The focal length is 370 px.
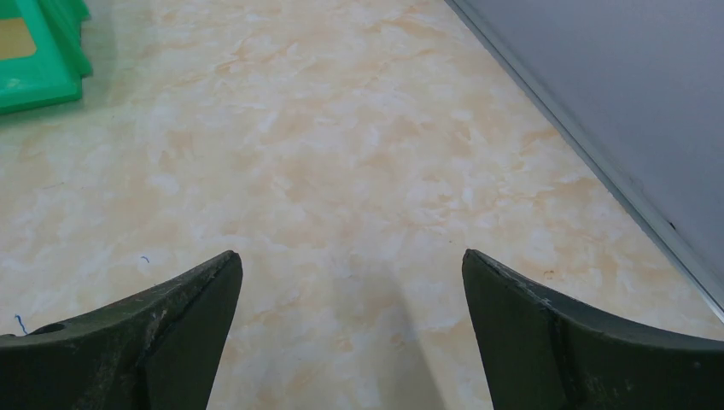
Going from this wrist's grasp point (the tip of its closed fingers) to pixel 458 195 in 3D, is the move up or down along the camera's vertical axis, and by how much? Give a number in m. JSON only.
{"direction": "up", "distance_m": 0.029}

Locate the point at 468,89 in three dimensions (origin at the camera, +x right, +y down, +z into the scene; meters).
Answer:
(0.091, -0.102, 0.318)

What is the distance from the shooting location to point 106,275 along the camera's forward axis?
214mm

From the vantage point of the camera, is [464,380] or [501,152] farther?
[501,152]

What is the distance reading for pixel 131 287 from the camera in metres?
0.211

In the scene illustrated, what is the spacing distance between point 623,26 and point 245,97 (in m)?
0.312

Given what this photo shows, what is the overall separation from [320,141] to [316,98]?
0.048 m

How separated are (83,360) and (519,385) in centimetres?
9.9

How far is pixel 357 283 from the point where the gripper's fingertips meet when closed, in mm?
73

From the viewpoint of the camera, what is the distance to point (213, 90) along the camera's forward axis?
30.5cm

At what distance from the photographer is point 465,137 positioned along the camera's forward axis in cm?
28.6

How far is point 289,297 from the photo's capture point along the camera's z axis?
0.211 meters

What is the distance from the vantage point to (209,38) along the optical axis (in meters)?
0.344

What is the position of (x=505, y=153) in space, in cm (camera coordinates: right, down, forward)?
(10.9, -4.1, 27.8)

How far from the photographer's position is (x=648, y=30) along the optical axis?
277 mm

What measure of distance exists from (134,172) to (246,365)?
15.9cm

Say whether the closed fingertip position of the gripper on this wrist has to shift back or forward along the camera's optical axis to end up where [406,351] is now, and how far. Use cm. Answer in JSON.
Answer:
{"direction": "forward", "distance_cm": 4.8}

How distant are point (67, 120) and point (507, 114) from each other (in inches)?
13.66

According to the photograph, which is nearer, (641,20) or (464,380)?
(464,380)

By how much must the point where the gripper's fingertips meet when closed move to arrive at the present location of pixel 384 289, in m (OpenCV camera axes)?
(0.017, 0.027, 0.067)

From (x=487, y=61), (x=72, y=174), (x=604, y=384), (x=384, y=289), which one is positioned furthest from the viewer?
(x=487, y=61)

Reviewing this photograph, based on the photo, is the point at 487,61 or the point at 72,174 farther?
the point at 487,61

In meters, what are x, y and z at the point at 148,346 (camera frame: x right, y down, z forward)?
(-0.048, 0.032, 0.083)

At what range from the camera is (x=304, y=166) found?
0.868 ft

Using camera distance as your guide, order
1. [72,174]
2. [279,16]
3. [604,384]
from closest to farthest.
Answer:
1. [604,384]
2. [72,174]
3. [279,16]

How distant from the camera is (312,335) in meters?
0.200

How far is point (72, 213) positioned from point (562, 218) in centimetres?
32.3
